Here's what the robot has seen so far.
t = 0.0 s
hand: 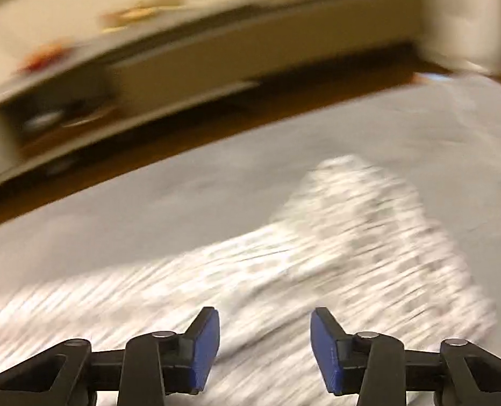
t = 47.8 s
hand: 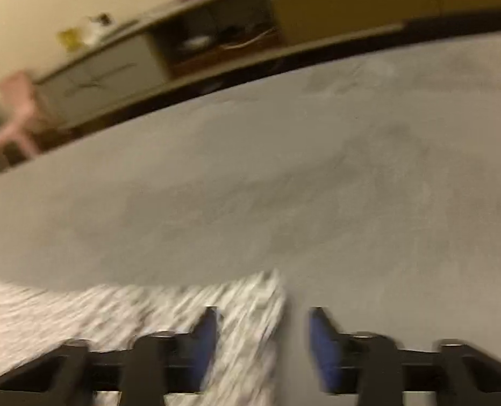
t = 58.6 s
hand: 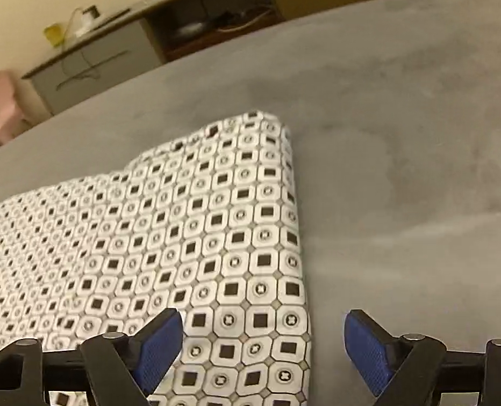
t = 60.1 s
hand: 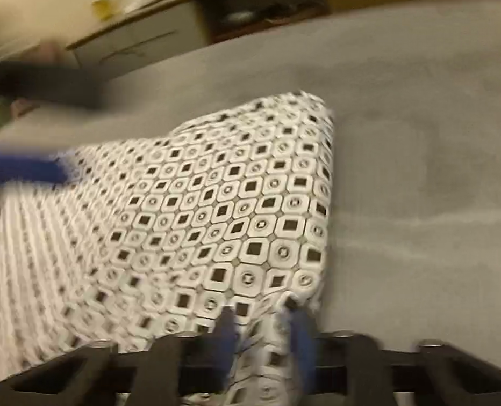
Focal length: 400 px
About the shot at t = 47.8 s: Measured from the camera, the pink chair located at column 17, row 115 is 2054 mm away.
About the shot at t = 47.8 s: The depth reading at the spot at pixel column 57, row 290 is 328 mm.
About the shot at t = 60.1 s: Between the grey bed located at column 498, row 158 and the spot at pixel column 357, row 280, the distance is 121 mm.
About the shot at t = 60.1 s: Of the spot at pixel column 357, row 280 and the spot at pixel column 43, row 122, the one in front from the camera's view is the spot at pixel column 357, row 280.
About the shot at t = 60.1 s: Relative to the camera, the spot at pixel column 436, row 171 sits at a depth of 220 mm.
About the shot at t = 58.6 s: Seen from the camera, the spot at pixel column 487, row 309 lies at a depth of 150 mm.
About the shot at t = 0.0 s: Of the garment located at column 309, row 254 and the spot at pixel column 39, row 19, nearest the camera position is the garment located at column 309, row 254.
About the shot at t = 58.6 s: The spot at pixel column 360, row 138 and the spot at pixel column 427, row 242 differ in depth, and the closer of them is the spot at pixel column 427, row 242.
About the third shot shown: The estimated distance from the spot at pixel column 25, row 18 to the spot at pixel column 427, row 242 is 2181 mm.
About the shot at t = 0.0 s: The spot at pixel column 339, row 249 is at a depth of 271 mm.
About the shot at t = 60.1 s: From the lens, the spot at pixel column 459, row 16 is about 396 mm away.
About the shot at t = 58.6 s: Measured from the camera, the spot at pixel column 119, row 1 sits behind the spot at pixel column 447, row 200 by 1465 mm.
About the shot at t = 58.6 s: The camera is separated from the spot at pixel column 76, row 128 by 532 mm.
